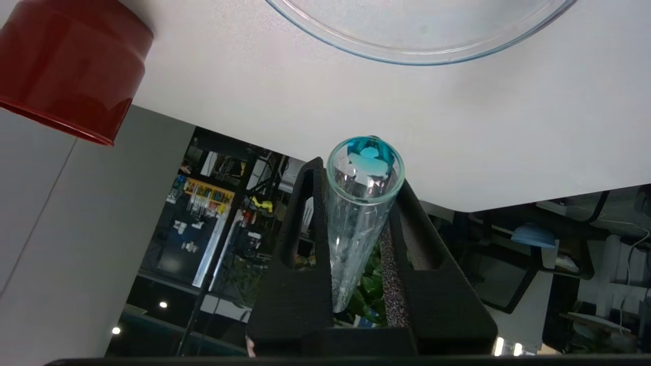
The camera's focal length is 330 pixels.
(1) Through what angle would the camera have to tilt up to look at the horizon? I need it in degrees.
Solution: around 10 deg
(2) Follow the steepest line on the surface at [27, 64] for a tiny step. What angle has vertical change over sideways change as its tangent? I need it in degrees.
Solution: around 85 deg
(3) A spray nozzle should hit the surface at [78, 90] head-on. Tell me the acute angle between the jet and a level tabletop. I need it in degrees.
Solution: around 4 deg
